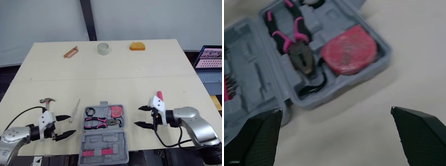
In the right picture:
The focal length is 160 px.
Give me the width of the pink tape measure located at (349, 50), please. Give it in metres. 0.058 m
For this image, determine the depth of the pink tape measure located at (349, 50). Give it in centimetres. 17.9 cm
